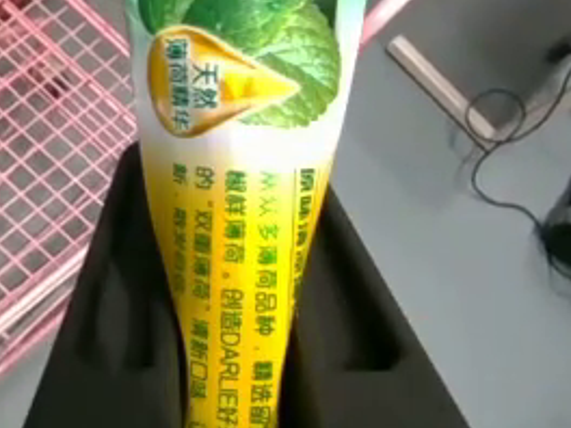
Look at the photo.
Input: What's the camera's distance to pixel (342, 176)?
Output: Approx. 147.1 centimeters.
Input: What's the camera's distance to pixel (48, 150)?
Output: Approx. 124.5 centimeters.
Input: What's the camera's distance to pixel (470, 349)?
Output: Approx. 153.1 centimeters.
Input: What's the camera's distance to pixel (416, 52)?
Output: Approx. 161.9 centimeters.
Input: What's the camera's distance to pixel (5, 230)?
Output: Approx. 118.6 centimeters.
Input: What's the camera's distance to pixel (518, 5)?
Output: Approx. 184.1 centimeters.
